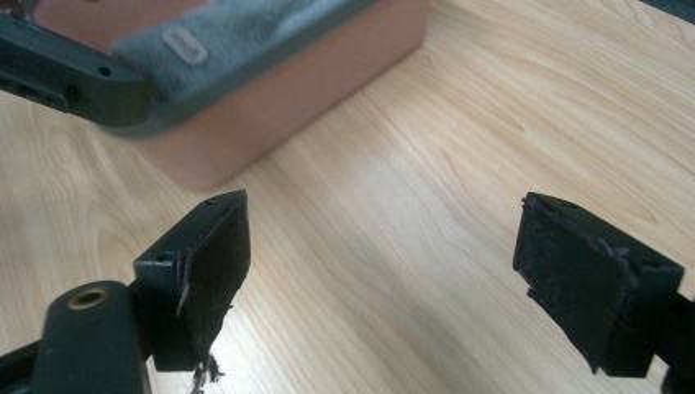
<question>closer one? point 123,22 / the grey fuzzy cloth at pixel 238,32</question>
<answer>The grey fuzzy cloth at pixel 238,32</answer>
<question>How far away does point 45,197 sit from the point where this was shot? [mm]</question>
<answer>Roughly 261 mm</answer>
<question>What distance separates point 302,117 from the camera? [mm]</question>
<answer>Roughly 264 mm</answer>
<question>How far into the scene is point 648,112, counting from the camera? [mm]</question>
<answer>Roughly 262 mm</answer>
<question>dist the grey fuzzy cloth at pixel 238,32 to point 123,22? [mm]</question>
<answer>Roughly 136 mm</answer>
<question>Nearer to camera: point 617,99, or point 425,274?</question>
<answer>Point 425,274</answer>
